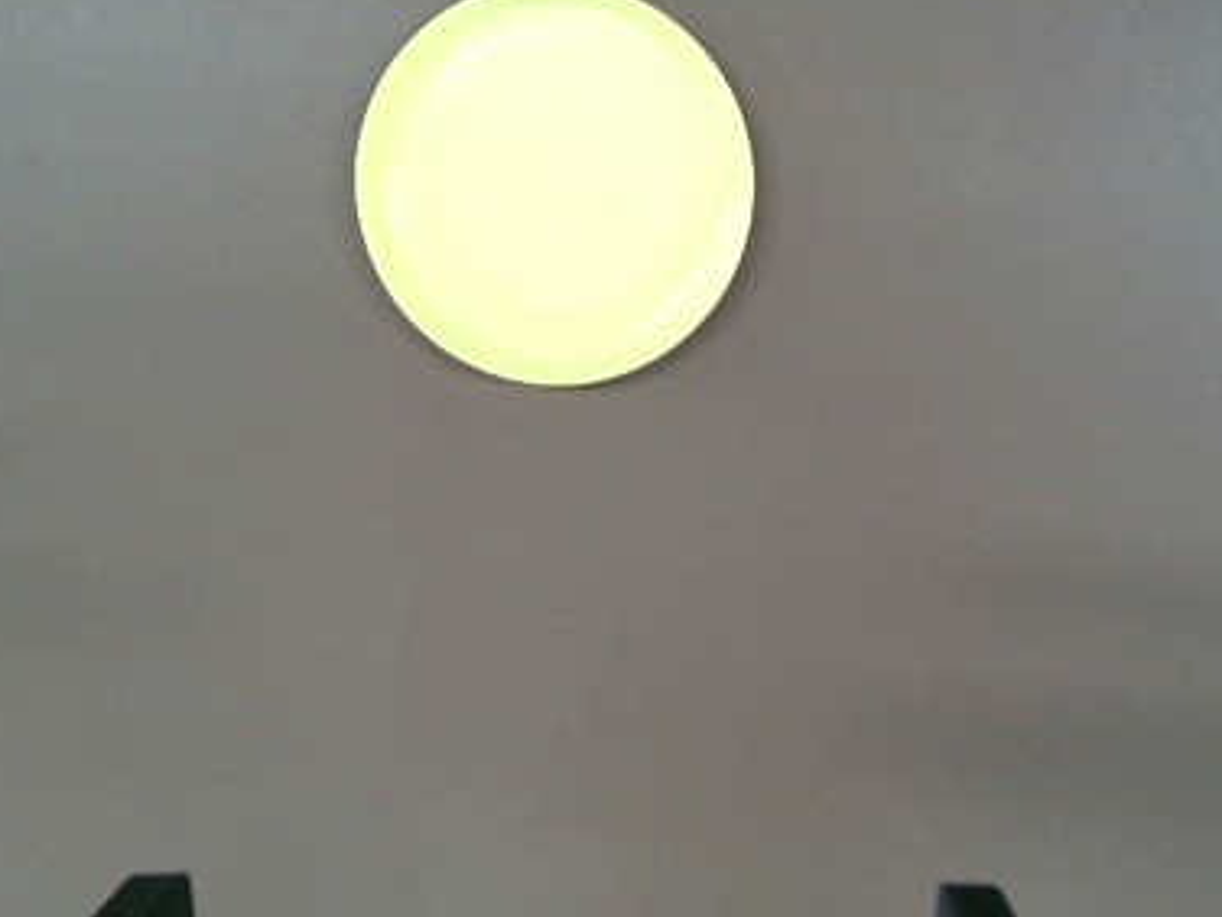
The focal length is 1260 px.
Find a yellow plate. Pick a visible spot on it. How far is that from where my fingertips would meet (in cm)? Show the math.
Where the fingertips would meet: at (578, 915), depth: about 16.4 cm
Yellow plate: at (557, 160), depth: about 59.6 cm
Forward = object depth - fingertip depth = 59.6 - 16.4 = 43.2 cm
Right of the fingertips: about -3.8 cm
Down from the fingertips: about -20.0 cm
Total distance = sqrt(forward^2 + right^2 + down^2) = sqrt(43.2^2 + (-3.8)^2 + (-20.0)^2) = 47.8 cm
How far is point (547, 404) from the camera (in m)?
0.62
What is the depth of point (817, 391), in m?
0.62
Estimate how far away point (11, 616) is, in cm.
64.9
